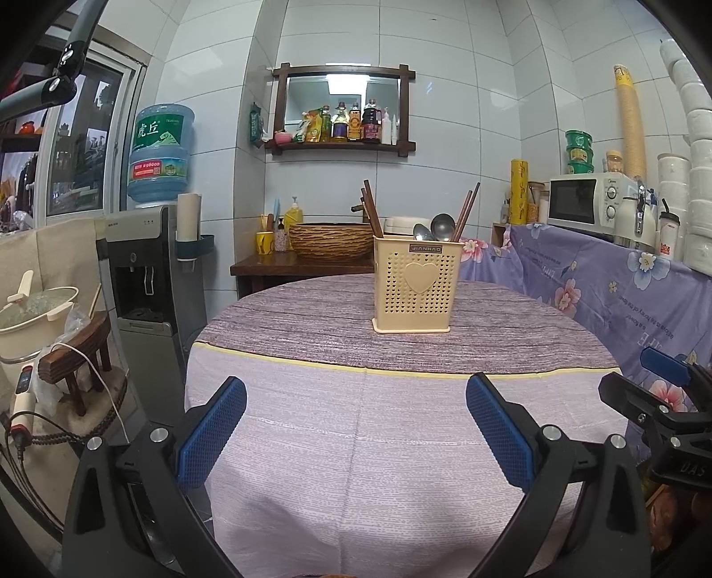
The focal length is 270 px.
Q: Along the viewing direction, how far away is point (372, 225)? Round it. Say it as you would aloud.
A: sixteen inches
Q: Say how much deeper point (520, 102) sits than point (523, 399). Round it. Say it as you would aloud.
A: thirty-four inches
Q: Find the real distance, not the image one, between point (399, 377) and point (372, 225). Round it. Say it as you would aloud.
A: nine inches
Q: Work out how far point (315, 485) is from point (186, 198). Round it. Say it as you would aloud.
A: thirty-six inches
Q: Tell me the distance from the viewpoint to point (399, 377). Round it. Say it as you would aloud.
A: thirteen inches
Q: Which is further off, point (186, 198) or point (315, 485)?
A: point (186, 198)
Q: From the camera, how far is point (438, 82)? Round it. Say it as you would aloud.
A: forty-five inches
